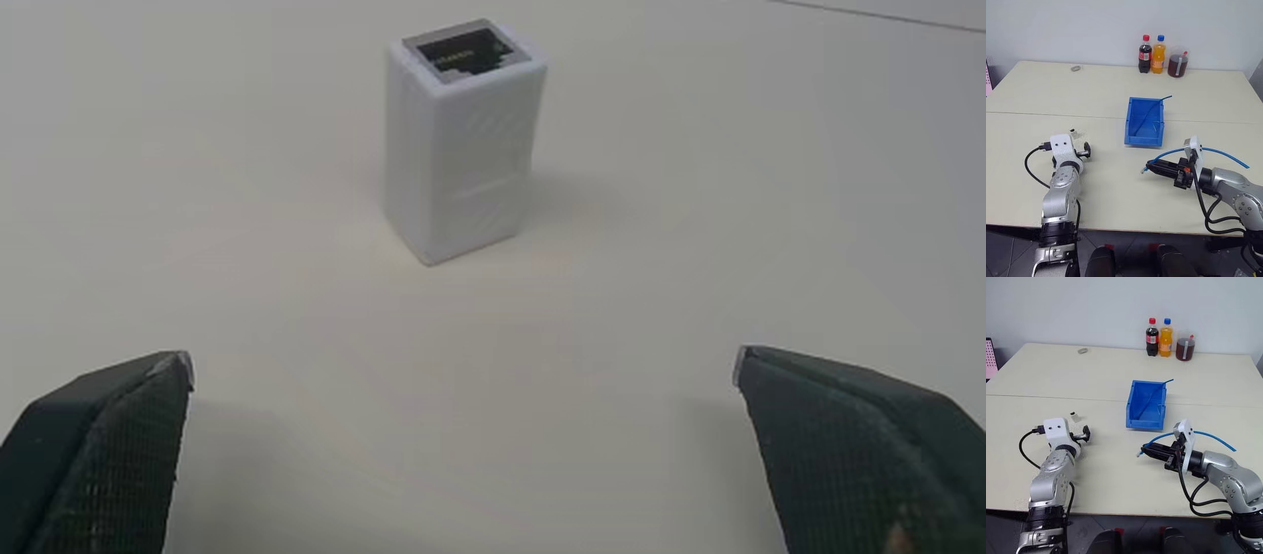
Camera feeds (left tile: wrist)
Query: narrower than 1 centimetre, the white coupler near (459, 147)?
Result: no
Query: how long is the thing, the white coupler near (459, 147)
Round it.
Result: 4 centimetres
